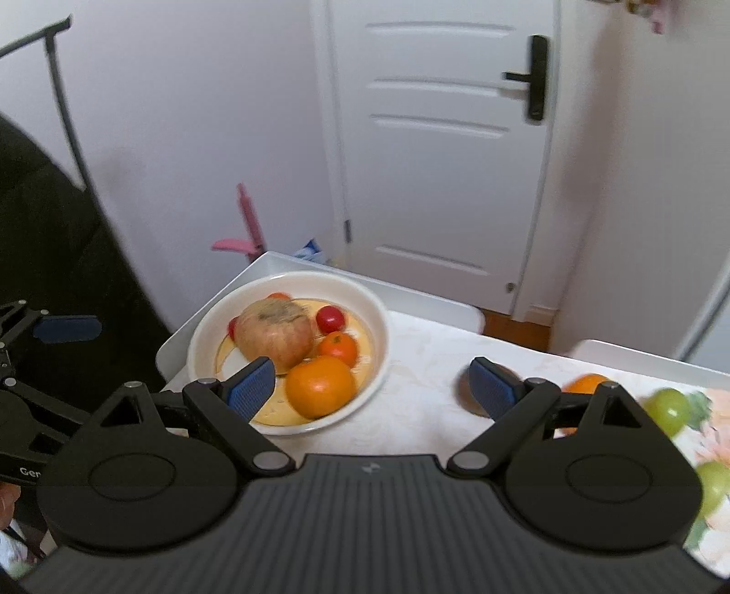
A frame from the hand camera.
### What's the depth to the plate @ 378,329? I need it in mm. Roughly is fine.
Roughly 330 millimeters.

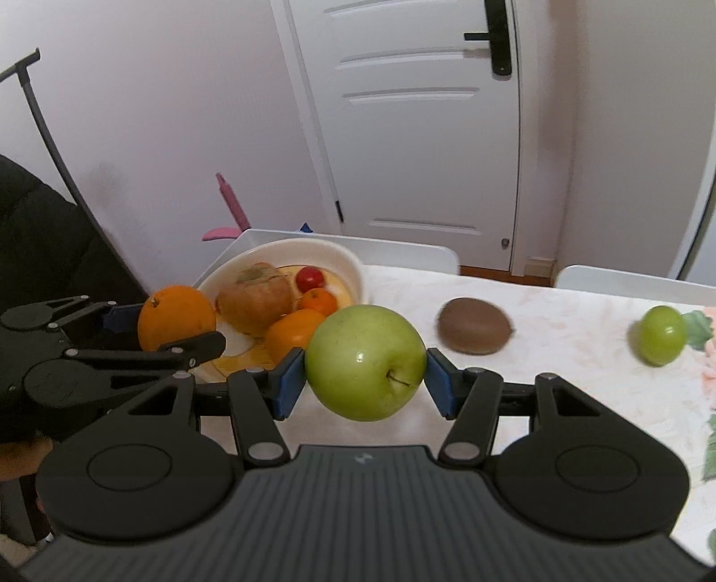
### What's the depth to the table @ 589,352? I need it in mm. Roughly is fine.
Roughly 237 millimeters.

